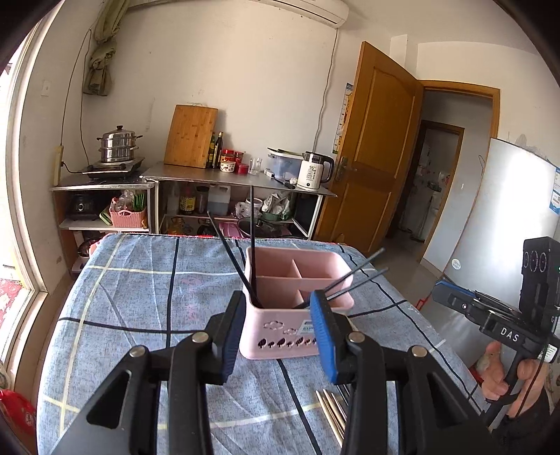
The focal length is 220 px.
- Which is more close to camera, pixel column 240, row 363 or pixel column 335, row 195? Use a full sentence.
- Comparing pixel column 240, row 363 and pixel column 335, row 195, the smaller distance from the camera belongs to pixel column 240, row 363.
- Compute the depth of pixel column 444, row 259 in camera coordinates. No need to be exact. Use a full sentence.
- The image puts pixel column 444, row 259 at a depth of 221 cm.
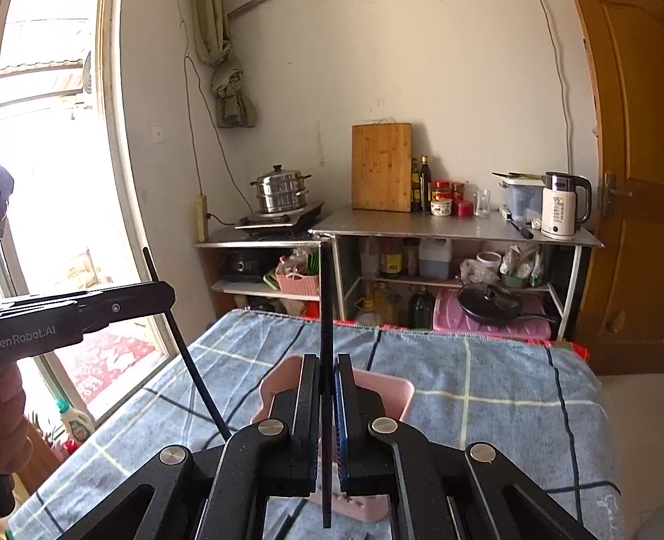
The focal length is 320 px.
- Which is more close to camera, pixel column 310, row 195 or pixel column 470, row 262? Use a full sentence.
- Comparing pixel column 310, row 195 and pixel column 470, row 262, the smaller distance from the camera belongs to pixel column 470, row 262.
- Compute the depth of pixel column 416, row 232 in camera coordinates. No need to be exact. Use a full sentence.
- The image puts pixel column 416, row 232 at a depth of 117 cm.
